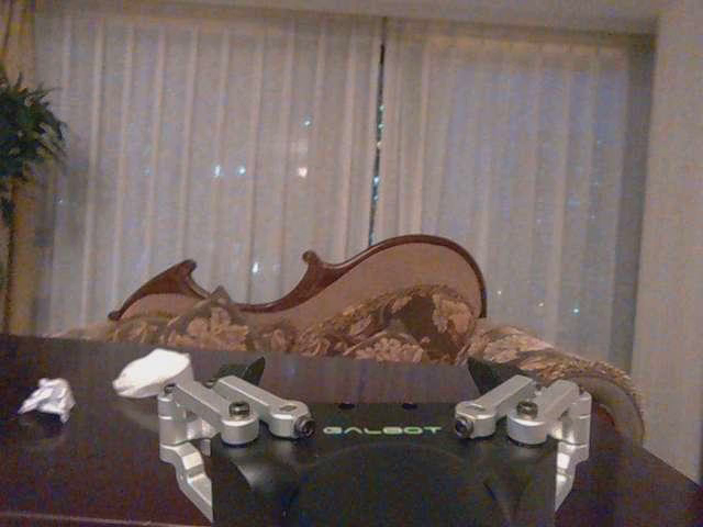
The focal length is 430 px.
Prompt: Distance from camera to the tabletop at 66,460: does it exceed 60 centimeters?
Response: Nope

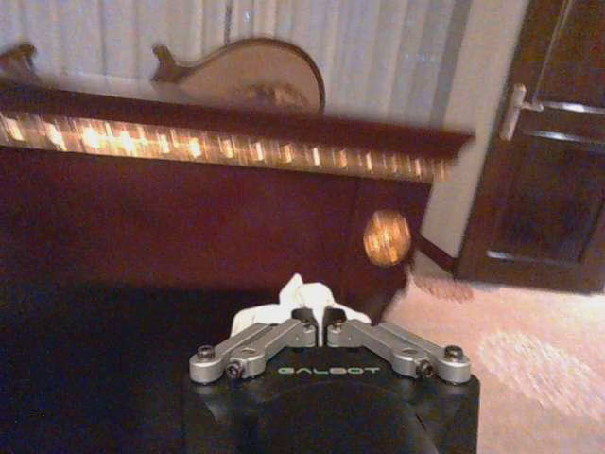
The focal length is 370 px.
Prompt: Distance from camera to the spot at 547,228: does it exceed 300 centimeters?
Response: Nope

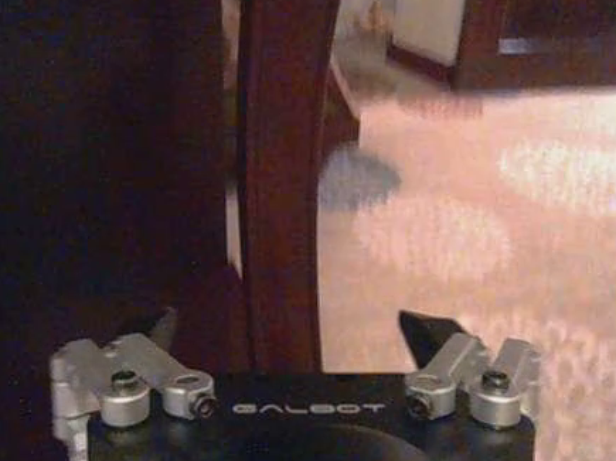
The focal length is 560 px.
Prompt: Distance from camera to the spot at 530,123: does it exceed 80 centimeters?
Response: Yep

